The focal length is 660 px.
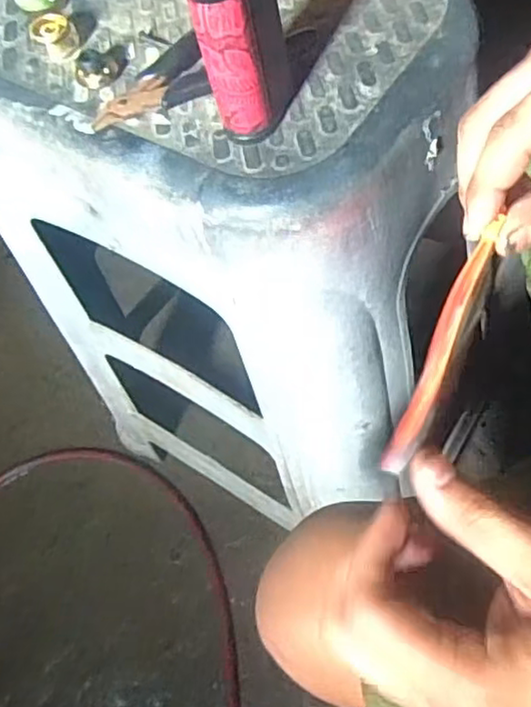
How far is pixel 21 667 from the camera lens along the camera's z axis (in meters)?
0.806

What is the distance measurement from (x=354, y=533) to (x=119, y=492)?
58.8 centimetres

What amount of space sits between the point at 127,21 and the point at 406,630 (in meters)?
0.378

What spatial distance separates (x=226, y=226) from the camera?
336 mm

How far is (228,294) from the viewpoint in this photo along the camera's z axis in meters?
0.394

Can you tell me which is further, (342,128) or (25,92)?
(25,92)

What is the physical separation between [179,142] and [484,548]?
251 millimetres

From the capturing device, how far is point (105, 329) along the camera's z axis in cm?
61.9

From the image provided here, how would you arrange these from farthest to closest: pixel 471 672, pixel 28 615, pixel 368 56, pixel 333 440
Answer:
pixel 28 615, pixel 333 440, pixel 368 56, pixel 471 672

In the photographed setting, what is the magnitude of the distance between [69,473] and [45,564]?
0.369 ft

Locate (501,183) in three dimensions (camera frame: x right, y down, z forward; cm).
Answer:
(9.3, -6.7, 24.7)

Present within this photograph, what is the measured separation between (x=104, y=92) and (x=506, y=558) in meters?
0.318

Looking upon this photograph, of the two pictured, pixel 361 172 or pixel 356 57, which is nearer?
pixel 361 172

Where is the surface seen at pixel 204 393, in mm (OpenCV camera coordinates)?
(-51, 34, 582)

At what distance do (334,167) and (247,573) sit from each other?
0.615 meters

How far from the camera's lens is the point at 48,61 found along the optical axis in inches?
15.57

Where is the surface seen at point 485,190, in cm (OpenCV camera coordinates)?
(8.8, -6.6, 25.3)

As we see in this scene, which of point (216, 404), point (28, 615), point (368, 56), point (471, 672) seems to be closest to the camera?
point (471, 672)

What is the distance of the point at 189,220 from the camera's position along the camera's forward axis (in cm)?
34.9

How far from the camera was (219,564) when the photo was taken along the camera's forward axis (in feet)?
2.725

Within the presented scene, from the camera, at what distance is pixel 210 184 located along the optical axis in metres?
0.333

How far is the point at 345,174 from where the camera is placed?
1.065ft

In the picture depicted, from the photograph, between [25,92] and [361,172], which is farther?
[25,92]
